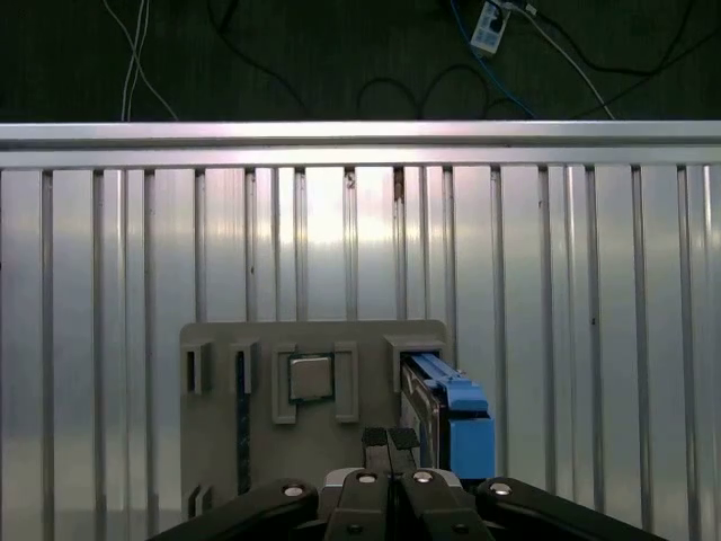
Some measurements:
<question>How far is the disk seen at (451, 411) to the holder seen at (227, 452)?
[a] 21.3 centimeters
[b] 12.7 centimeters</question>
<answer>a</answer>
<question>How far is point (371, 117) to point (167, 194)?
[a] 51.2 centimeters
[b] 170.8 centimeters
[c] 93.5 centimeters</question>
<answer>c</answer>
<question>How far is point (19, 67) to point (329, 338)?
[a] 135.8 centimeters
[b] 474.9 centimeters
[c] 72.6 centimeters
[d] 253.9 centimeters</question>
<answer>a</answer>
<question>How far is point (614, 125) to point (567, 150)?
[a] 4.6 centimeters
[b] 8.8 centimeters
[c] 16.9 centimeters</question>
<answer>a</answer>
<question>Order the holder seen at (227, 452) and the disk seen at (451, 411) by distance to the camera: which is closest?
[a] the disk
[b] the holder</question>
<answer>a</answer>
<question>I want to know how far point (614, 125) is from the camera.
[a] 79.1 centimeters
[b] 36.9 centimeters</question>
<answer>b</answer>
